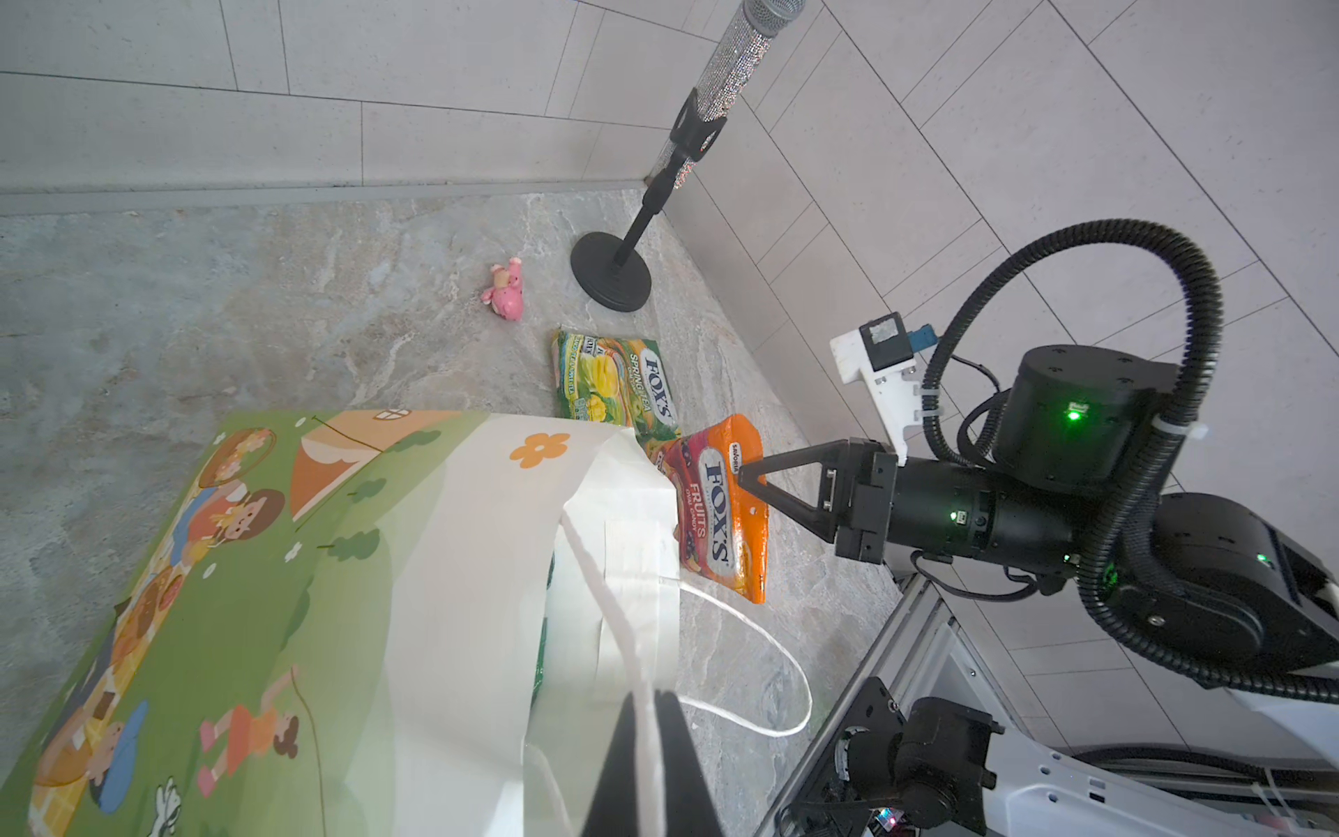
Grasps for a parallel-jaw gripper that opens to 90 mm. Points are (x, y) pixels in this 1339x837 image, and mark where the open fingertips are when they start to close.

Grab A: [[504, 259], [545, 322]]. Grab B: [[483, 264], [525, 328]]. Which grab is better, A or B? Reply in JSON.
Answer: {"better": "B", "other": "slips"}

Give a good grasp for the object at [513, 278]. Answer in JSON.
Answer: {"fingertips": [[475, 290], [526, 299]]}

